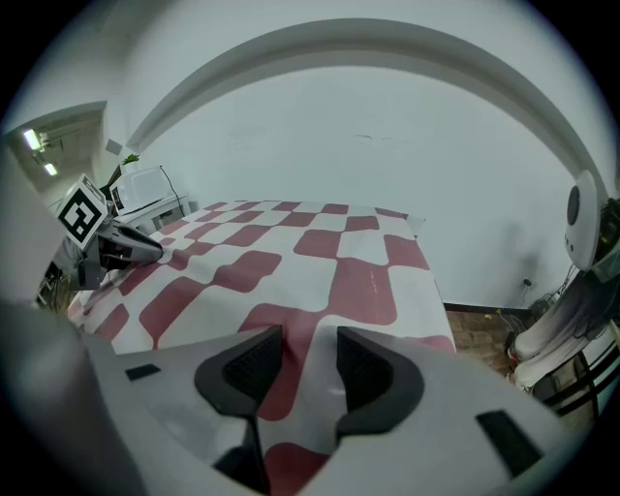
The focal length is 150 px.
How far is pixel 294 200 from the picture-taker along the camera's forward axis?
2.541 ft

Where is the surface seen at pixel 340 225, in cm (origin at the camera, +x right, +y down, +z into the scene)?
(5.7, -5.1, 27.2)

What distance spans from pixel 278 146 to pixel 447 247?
1071 millimetres

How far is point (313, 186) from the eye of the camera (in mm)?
710

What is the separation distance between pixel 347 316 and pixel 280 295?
6.7cm

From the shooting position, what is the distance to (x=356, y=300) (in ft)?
0.43

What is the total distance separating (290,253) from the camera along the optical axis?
0.20 m

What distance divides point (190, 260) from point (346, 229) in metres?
0.27

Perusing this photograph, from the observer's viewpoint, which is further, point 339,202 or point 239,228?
point 339,202

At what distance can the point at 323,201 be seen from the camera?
0.73 metres

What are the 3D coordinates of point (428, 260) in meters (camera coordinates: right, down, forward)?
(0.699, 0.046, 0.726)

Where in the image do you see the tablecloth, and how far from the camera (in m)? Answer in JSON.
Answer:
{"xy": [291, 252], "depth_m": 0.204}

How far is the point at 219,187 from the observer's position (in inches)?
33.72

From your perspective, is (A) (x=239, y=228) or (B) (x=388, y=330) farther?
(A) (x=239, y=228)

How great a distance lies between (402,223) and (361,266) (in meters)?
0.18

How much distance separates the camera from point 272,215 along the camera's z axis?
337mm

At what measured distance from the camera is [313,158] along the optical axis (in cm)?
63.5

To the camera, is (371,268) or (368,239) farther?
(368,239)
